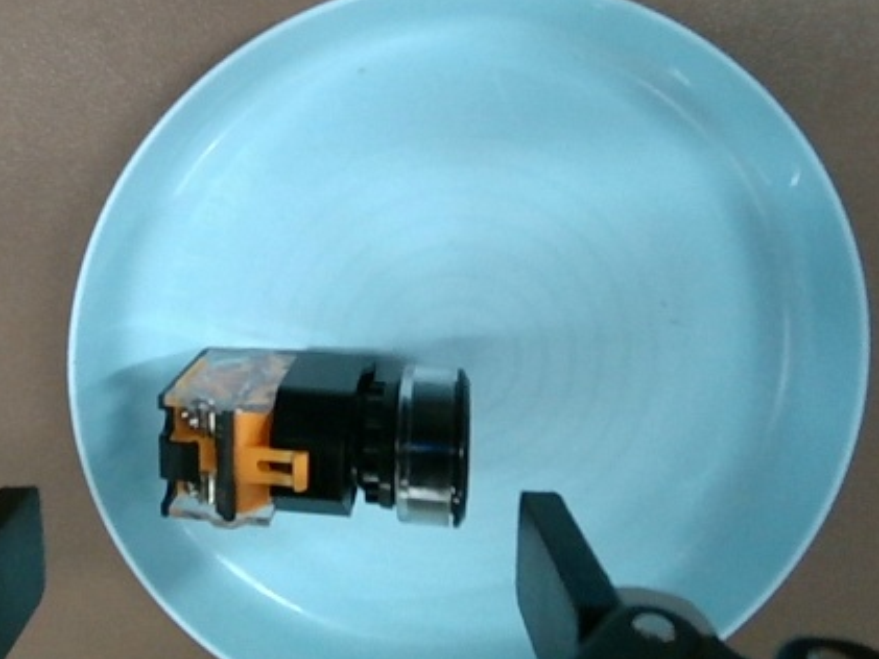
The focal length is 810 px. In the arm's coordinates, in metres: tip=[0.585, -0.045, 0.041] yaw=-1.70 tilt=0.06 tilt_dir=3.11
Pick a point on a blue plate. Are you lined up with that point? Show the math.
Blue plate: pixel (596, 201)
Spot straight below the gripper: (282, 512)
Error right in the image ≈ 0.077 m
Error up in the image ≈ 0.061 m
Image right, in the arm's axes = (cos(yaw), sin(yaw)) = (cos(-1.70), sin(-1.70)) = (-0.129, -0.992)
Image up, in the arm's axes = (-sin(yaw), cos(yaw)) = (0.992, -0.129)
Move = error right × image right + error up × image up = 0.077 × (-0.129, -0.992) + 0.061 × (0.992, -0.129) = (0.051, -0.084) m
New position = tip + move = (0.585, -0.045) + (0.051, -0.084) = (0.636, -0.129) m
Length of the move = √(0.051² + (-0.084)²) = 0.098 m
Lined up (within 0.02 m)? 0.098 ≥ 0.02, so no
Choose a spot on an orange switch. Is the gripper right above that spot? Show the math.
Orange switch: pixel (282, 443)
Spot straight below the gripper: (282, 512)
Error right in the image ≈ 0.001 m
Error up in the image ≈ 0.016 m
Image right, in the arm's axes = (cos(yaw), sin(yaw)) = (cos(-1.70), sin(-1.70)) = (-0.129, -0.992)
Image up, in the arm's axes = (-sin(yaw), cos(yaw)) = (0.992, -0.129)
Move = error right × image right + error up × image up = 0.001 × (-0.129, -0.992) + 0.016 × (0.992, -0.129) = (0.016, -0.003) m
New position = tip + move = (0.585, -0.045) + (0.016, -0.003) = (0.601, -0.048) m
Length of the move = √(0.016² + (-0.003)²) = 0.016 m
Lined up (within 0.02 m)? 0.016 < 0.02, so yes
